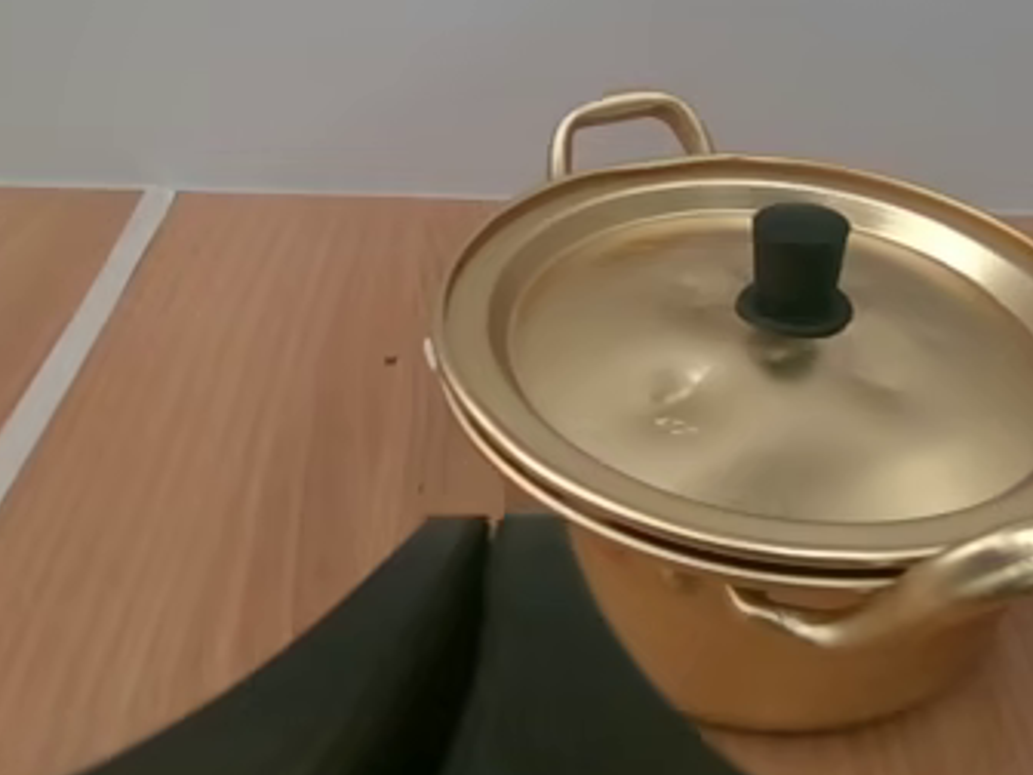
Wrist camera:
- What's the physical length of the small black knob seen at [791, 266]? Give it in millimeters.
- 32 mm
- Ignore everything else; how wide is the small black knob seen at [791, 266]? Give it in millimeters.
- 20 mm
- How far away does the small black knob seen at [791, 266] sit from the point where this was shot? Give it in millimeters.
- 273 mm
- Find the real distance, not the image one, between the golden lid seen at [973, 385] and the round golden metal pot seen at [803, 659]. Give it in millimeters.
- 74 mm
